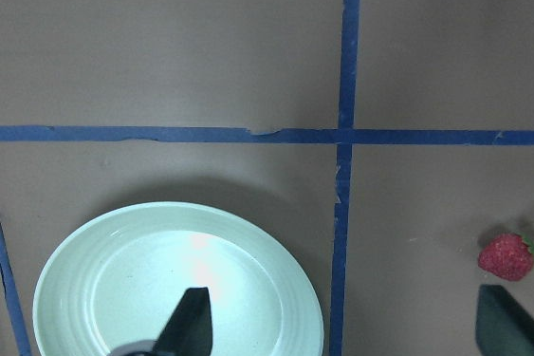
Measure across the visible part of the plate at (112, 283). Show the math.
True size ~ 18.8 cm
Edge pixels: (42, 273), (322, 336)
Size in pixels = sqrt((322 - 42)**2 + (336 - 273)**2) = 287 px
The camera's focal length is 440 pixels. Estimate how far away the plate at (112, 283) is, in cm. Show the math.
Depth = focal length * true size / size in pixels = 440 * 18.8 / 287 = 28.8 cm
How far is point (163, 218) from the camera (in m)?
0.28
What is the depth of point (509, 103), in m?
0.28
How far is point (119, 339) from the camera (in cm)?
32.4
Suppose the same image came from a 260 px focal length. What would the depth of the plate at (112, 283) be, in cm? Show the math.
Depth = focal length * true size / size in pixels = 260 * 18.8 / 287 = 17.0 cm
